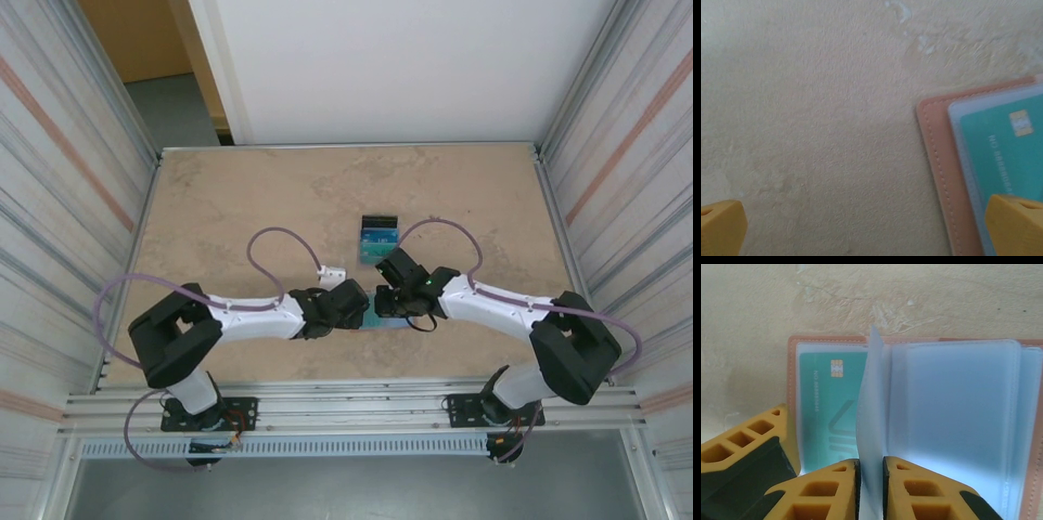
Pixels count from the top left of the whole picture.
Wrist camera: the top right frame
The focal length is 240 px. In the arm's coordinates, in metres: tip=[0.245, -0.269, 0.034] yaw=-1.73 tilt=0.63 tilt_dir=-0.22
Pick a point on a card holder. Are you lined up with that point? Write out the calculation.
Card holder: pixel (938, 171)
Where the gripper would land if lowered vertically: (860, 200)
Offset right in the image ≈ 0.034 m
Offset up in the image ≈ 0.014 m
Image right, in the arm's axes = (cos(yaw), sin(yaw)) = (cos(-1.73), sin(-1.73)) = (-0.159, -0.987)
Image up, in the arm's axes = (-sin(yaw), cos(yaw)) = (0.987, -0.159)
Move = offset right × image right + offset up × image up = 0.034 × (-0.159, -0.987) + 0.014 × (0.987, -0.159) = (0.008, -0.036) m
Goal = tip + move = (0.245, -0.269) + (0.008, -0.036) = (0.253, -0.305) m
Distance to move = √(0.008² + (-0.036)²) = 0.037 m
Lined up (within 0.02 m)? 0.037 ≥ 0.02, so no
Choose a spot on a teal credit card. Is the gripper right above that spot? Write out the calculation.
Teal credit card: pixel (1012, 152)
Where the gripper would land if lowered vertically: (860, 200)
Offset right in the image ≈ 0.065 m
Offset up in the image ≈ 0.023 m
Image right, in the arm's axes = (cos(yaw), sin(yaw)) = (cos(-1.73), sin(-1.73)) = (-0.159, -0.987)
Image up, in the arm's axes = (-sin(yaw), cos(yaw)) = (0.987, -0.159)
Move = offset right × image right + offset up × image up = 0.065 × (-0.159, -0.987) + 0.023 × (0.987, -0.159) = (0.012, -0.068) m
Goal = tip + move = (0.245, -0.269) + (0.012, -0.068) = (0.257, -0.337) m
Distance to move = √(0.012² + (-0.068)²) = 0.069 m
Lined up (within 0.02 m)? 0.069 ≥ 0.02, so no
